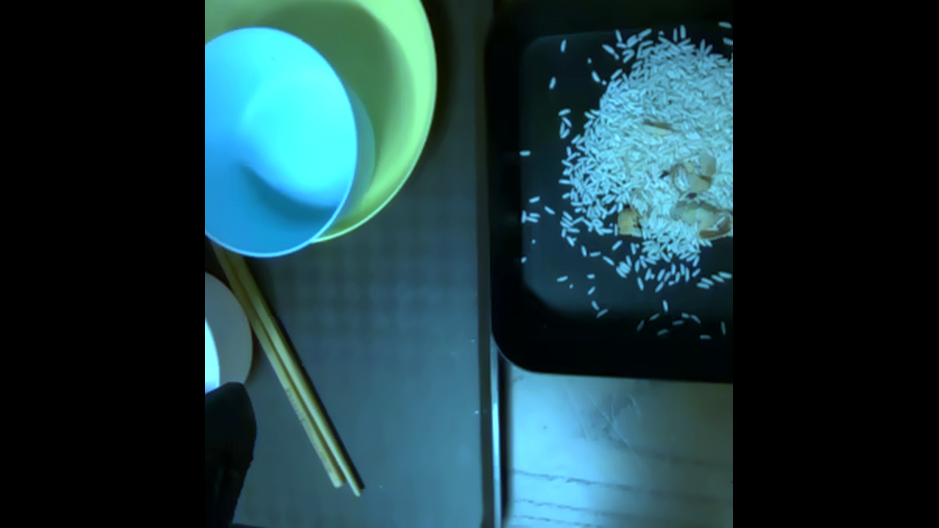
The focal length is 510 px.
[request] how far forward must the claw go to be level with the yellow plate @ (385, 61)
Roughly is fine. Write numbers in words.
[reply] Twenty-four centimetres.
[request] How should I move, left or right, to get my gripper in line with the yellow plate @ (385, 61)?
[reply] Left.
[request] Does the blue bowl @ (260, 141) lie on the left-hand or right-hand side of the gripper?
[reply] Left.
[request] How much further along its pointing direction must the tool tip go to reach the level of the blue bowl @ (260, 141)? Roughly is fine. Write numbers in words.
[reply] Twenty-three centimetres.
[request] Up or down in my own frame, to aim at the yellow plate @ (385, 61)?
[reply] Up.
